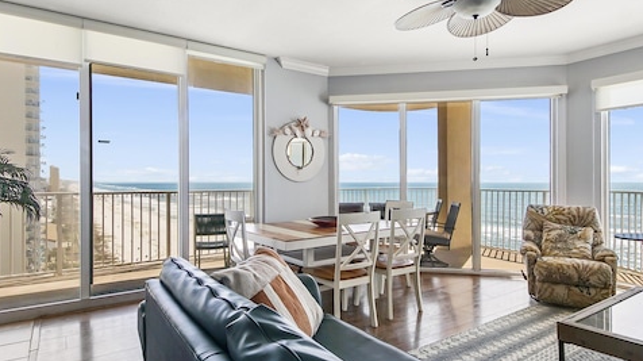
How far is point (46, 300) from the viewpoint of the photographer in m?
3.65

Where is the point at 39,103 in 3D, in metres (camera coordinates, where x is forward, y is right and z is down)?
(3.60, -2.43, -0.67)

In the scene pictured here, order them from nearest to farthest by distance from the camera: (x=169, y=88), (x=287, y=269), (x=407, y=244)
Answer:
1. (x=287, y=269)
2. (x=407, y=244)
3. (x=169, y=88)

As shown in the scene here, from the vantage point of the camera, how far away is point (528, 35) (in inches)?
154

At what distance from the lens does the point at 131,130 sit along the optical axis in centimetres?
418

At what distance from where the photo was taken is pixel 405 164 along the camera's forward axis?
5125 millimetres

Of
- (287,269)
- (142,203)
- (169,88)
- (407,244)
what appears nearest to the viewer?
(287,269)

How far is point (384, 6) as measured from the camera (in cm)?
325

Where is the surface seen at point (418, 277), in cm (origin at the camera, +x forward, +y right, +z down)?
(354, 83, 83)

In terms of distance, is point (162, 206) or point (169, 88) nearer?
point (169, 88)

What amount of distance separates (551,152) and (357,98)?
2.39 meters

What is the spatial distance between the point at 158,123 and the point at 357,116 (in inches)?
94.1

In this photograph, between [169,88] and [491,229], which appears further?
[491,229]

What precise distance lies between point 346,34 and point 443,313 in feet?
8.80

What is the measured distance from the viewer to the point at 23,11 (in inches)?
130

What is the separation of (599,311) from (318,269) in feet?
6.33

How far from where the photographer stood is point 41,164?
11.9 ft

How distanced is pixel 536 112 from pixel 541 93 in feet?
0.97

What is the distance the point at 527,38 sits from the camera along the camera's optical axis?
13.1ft

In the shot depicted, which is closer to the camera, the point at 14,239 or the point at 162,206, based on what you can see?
the point at 14,239

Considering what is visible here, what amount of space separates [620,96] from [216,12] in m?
4.14

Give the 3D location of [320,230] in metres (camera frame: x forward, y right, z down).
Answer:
(3.61, 0.00, 0.43)

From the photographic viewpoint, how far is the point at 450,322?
3.24 meters
